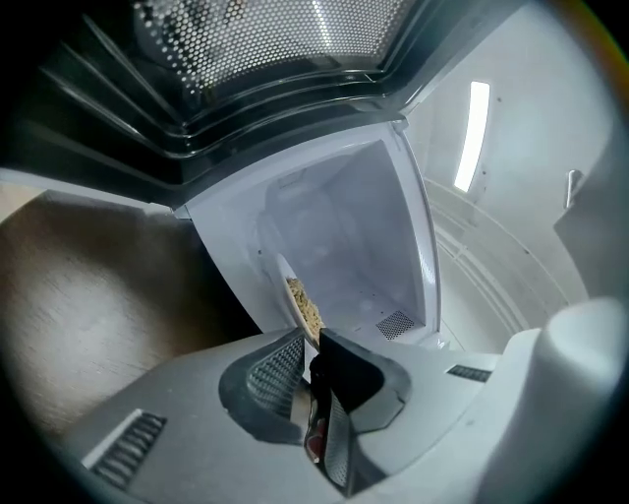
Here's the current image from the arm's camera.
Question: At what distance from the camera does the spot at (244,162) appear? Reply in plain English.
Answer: The camera depth at the spot at (244,162) is 0.10 m.

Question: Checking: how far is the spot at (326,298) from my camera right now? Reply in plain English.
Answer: The distance from the camera to the spot at (326,298) is 0.38 m.

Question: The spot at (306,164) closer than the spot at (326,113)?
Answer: no

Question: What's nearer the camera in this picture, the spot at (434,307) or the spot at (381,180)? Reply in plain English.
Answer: Looking at the spot at (434,307) and the spot at (381,180), the camera sits closer to the spot at (381,180).

